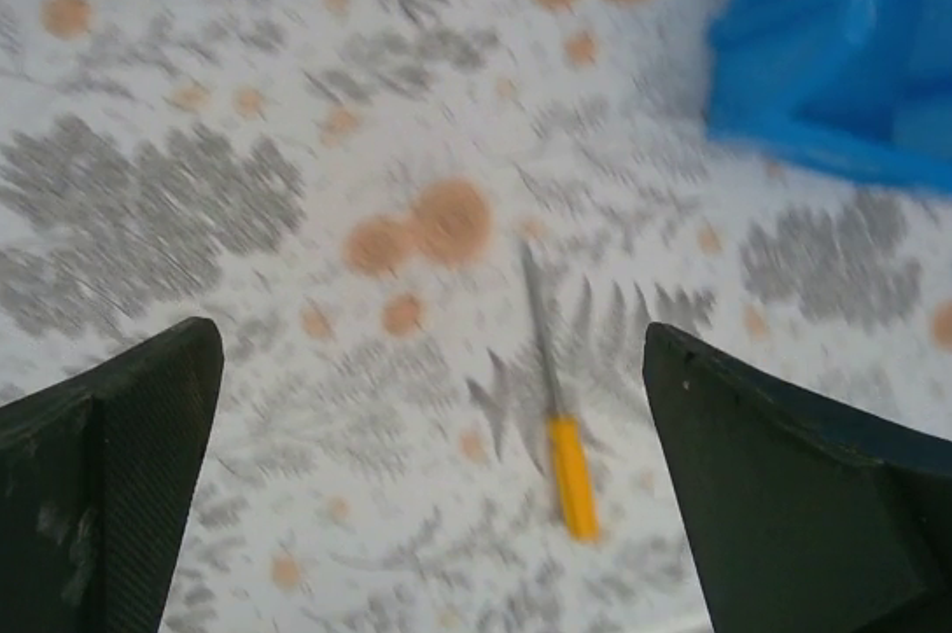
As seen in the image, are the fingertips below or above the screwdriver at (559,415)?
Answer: above
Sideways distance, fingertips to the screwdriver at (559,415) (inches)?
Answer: right by 2.9 in
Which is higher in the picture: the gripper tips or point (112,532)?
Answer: the gripper tips
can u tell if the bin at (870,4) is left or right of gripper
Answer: right
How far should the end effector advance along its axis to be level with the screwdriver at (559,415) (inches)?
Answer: about 3.6 in
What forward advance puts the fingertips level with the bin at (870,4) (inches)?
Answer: about 7.1 in
